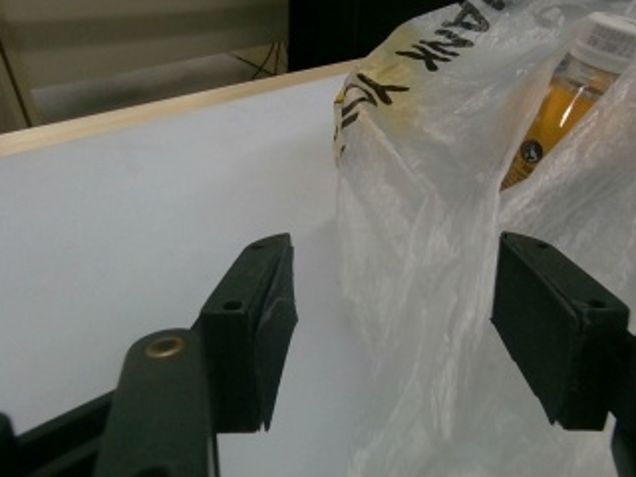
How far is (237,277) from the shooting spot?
3.28 inches

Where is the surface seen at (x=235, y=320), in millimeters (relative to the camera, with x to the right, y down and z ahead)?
(-13, 13, 70)

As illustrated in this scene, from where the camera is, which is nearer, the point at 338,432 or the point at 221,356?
the point at 221,356

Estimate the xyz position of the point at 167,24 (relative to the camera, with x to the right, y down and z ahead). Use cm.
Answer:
(-50.5, -72.5, 150.3)

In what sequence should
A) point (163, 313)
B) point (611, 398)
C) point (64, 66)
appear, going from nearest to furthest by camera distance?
point (611, 398), point (163, 313), point (64, 66)

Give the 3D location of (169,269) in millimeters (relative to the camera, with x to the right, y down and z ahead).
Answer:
(-87, 18, 263)

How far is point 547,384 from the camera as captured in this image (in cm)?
7.3

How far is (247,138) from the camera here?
38.6 centimetres

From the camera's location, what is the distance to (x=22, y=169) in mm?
318

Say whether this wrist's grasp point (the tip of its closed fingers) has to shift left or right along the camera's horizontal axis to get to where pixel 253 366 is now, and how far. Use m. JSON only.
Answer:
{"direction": "left", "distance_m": 0.030}

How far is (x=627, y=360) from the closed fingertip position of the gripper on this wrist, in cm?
5.9

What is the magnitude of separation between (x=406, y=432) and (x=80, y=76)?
1.573 m

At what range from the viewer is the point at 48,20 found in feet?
4.219

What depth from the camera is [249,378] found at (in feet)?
0.237

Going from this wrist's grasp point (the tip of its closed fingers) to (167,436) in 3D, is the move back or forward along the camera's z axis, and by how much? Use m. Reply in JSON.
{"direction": "back", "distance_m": 0.060}

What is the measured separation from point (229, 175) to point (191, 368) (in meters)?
0.289

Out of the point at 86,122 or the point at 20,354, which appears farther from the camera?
the point at 86,122

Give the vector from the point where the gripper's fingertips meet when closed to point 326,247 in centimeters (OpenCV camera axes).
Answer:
(-1.3, -0.2, 18.0)

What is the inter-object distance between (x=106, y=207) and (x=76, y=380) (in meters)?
0.127

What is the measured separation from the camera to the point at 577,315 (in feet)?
0.216

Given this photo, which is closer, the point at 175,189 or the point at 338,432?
the point at 338,432

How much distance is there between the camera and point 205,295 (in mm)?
252

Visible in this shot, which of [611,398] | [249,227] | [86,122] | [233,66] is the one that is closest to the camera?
[611,398]

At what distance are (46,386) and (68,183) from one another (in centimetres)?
15.7

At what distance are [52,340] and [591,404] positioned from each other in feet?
0.770

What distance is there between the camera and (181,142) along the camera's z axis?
0.369 m

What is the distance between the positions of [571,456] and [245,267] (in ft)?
0.669
